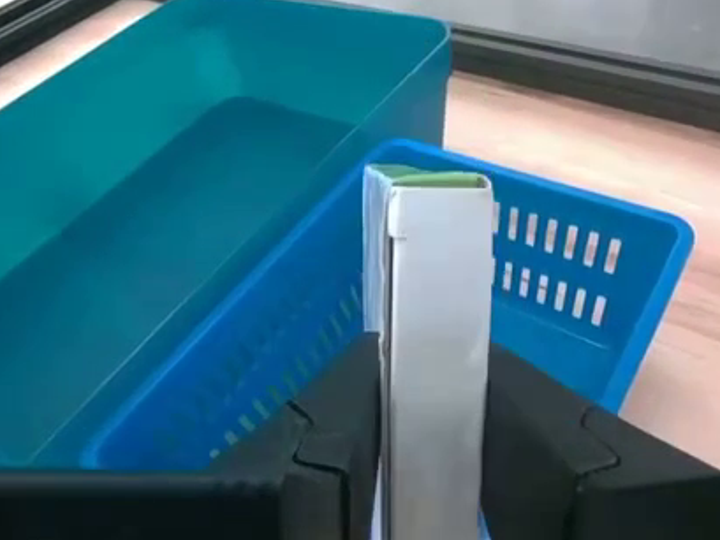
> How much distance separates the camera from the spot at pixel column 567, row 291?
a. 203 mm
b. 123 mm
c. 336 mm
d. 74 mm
a
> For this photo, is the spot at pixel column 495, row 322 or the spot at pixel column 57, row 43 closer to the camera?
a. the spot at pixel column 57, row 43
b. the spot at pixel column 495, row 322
b
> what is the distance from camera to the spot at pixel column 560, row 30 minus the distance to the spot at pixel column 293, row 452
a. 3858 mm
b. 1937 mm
b
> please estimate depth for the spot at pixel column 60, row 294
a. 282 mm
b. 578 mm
a
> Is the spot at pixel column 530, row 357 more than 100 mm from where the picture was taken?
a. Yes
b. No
a
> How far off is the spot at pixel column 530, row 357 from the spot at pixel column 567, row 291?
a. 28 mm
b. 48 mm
a
